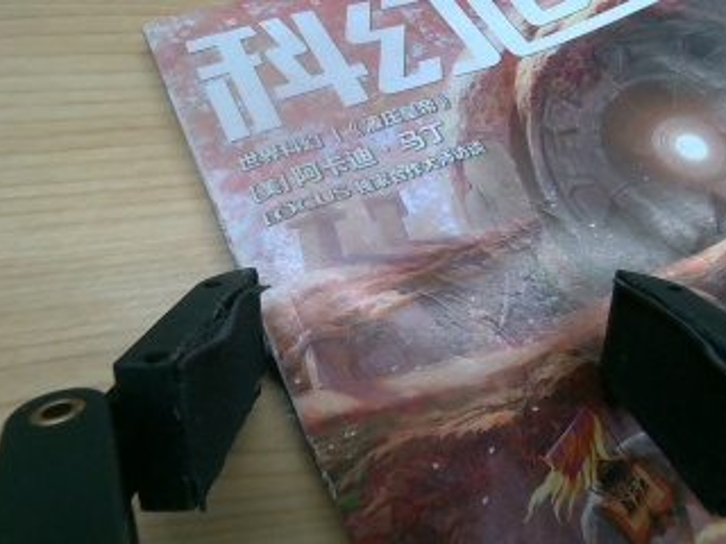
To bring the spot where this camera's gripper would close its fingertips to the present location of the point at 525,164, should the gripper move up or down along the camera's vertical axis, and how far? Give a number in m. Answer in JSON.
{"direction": "up", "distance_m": 0.035}

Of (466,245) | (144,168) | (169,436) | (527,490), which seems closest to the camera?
(169,436)

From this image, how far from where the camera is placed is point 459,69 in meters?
0.140

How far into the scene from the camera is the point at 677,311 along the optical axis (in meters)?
0.074

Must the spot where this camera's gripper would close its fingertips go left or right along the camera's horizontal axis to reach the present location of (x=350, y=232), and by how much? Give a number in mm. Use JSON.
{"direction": "left", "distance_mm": 18}

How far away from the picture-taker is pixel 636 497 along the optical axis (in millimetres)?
86

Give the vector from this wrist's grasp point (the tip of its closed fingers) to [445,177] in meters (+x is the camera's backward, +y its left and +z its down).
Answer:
(-0.005, -0.005, -0.030)

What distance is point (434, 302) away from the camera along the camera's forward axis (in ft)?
0.328

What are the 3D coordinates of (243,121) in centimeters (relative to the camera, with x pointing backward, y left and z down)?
(-12.4, 3.0, -3.8)

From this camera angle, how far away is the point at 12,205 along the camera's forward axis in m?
0.131

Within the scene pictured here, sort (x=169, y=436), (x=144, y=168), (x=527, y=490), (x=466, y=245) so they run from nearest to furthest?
(x=169, y=436), (x=527, y=490), (x=466, y=245), (x=144, y=168)

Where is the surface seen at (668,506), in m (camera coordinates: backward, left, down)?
(-0.085, -0.055, 0.042)

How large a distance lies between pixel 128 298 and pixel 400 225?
6.9 centimetres

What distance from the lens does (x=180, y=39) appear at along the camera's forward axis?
0.464 feet

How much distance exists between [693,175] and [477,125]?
5.7 centimetres

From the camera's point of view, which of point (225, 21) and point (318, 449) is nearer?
point (318, 449)

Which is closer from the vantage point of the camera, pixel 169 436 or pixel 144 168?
pixel 169 436

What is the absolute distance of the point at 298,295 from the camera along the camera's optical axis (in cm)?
10.0

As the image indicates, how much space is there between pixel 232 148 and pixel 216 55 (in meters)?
0.037

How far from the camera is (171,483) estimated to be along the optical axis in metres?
0.067

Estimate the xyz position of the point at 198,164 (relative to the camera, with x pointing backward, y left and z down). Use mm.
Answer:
(-116, 38, -25)

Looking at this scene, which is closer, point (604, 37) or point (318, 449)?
point (318, 449)

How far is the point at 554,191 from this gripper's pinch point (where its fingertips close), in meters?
0.042

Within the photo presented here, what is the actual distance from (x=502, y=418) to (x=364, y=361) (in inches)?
1.11

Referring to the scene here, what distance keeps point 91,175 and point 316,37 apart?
0.074m

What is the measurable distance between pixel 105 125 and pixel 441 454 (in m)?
0.127

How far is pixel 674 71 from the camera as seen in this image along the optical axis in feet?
0.471
